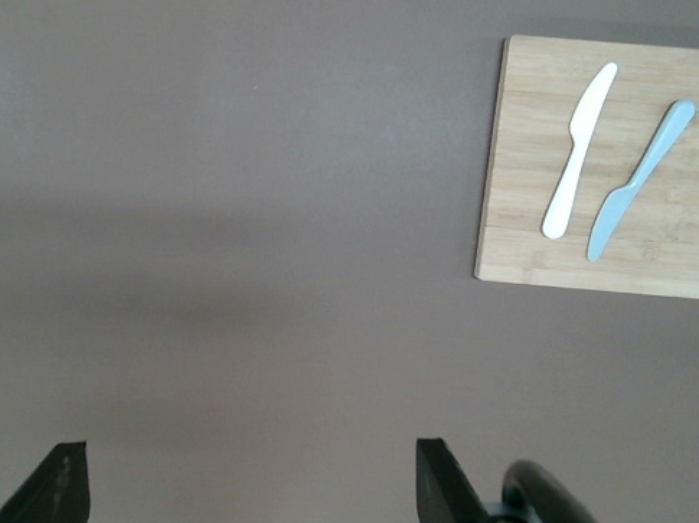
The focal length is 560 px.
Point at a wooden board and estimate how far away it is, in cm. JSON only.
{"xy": [670, 247], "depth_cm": 55.1}
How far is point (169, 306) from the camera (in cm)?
58.6
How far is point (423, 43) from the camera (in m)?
0.541
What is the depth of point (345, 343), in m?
0.587
